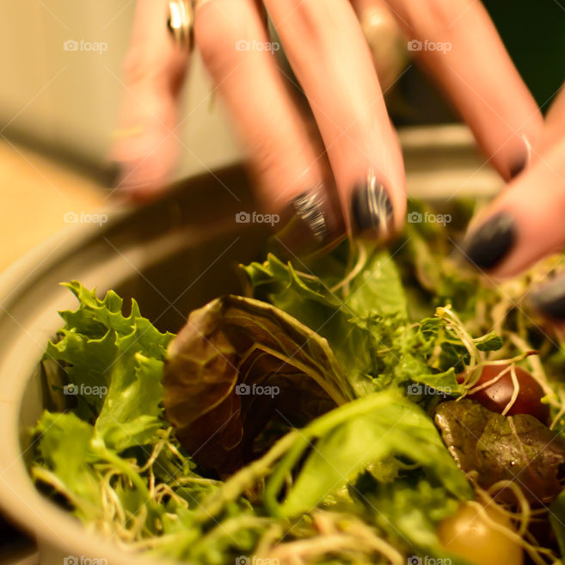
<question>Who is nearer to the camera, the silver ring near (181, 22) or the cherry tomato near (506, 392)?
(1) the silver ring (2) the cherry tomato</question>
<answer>(2)</answer>
